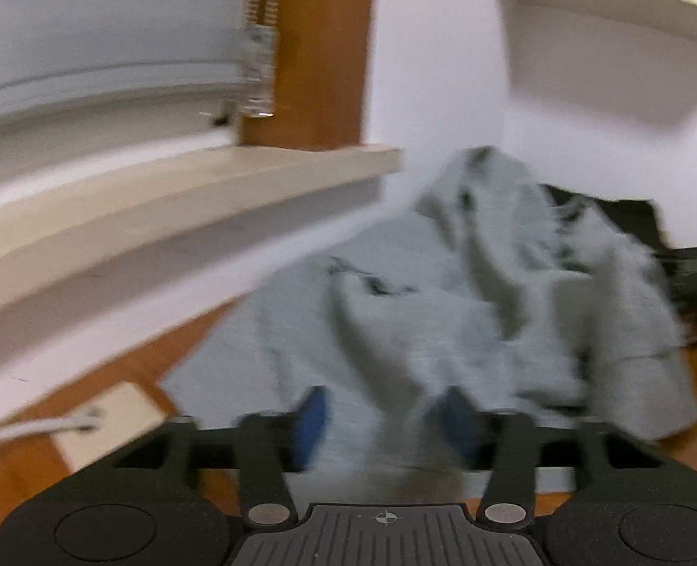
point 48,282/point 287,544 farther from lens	point 48,282
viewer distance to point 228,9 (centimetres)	29.6
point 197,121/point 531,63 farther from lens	point 531,63
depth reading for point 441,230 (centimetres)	40.3
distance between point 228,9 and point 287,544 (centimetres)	39.3
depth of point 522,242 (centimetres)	36.6
